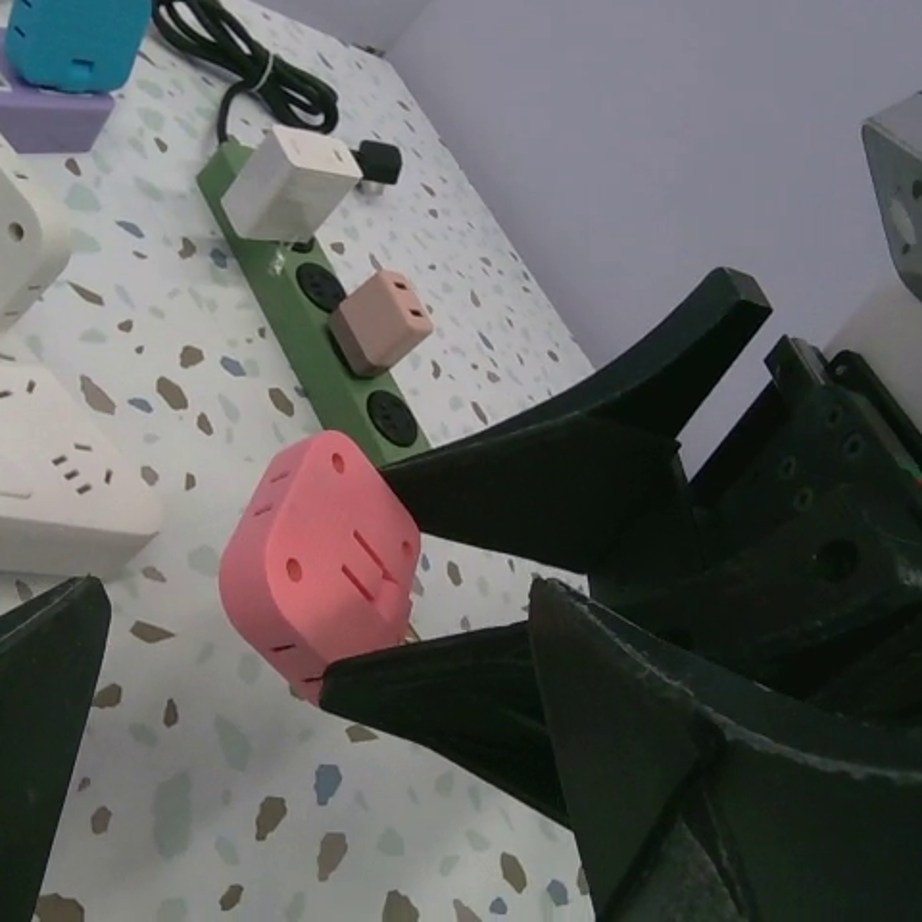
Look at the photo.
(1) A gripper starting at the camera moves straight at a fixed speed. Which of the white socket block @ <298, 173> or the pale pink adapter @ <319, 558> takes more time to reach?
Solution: the white socket block
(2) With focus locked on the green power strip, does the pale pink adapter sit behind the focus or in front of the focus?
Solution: in front of the focus
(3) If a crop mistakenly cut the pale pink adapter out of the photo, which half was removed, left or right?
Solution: left
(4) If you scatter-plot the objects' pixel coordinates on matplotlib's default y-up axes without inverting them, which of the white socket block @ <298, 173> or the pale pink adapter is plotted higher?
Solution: the pale pink adapter
